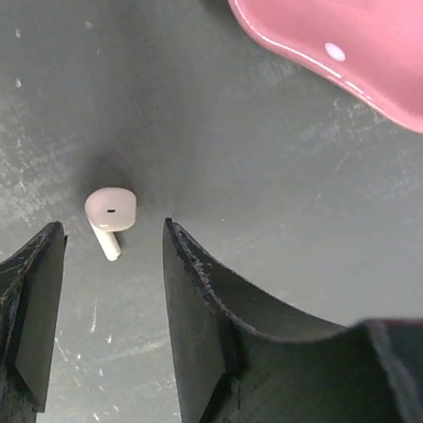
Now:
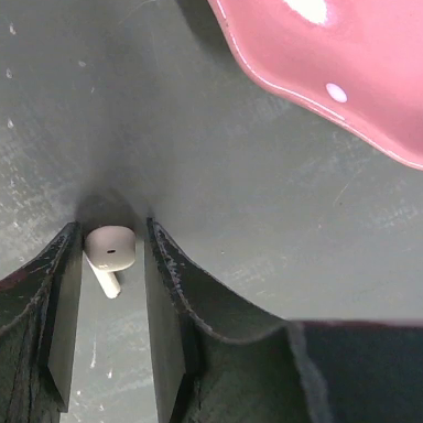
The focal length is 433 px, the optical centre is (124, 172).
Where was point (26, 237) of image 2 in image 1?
[32, 197]
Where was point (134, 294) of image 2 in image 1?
[136, 259]
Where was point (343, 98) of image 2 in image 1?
[341, 57]
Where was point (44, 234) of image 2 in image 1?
[48, 194]
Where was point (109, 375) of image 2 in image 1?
[109, 339]
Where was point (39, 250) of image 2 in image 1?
[43, 211]
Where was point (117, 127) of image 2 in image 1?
[121, 89]
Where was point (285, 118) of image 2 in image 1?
[287, 83]
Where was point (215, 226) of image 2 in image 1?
[215, 192]
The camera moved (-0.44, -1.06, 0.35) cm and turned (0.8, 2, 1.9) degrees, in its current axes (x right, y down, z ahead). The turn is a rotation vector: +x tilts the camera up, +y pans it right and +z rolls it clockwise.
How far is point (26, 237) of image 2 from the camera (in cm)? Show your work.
Same point in image 1: (32, 197)
Lens distortion: small
Corrected for the turn = (32, 197) rotated by (-0.8, -2, -1.9) degrees = (17, 207)
Shift in y = 207 - 237 = -30 px
Pixels from centre = 207 - 172 = 35 px
Depth = (focal length * move down - pixels from centre * move ahead) / shift = (433 * (-1.06) - 35 * 0.35) / (-30) = (-458.98 - 12.25) / (-30) = -471.23 / (-30) = 15.7 cm
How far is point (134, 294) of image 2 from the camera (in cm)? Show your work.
Same point in image 1: (136, 259)
Lens distortion: small
Corrected for the turn = (136, 259) rotated by (-0.8, -2, -1.9) degrees = (124, 265)
Shift in y = 265 - 294 = -29 px
Pixels from centre = 265 - 172 = 93 px
Depth = (focal length * move down - pixels from centre * move ahead) / shift = (433 * (-1.06) - 93 * 0.35) / (-29) = (-458.98 - 32.55) / (-29) = -491.53 / (-29) = 16.9 cm
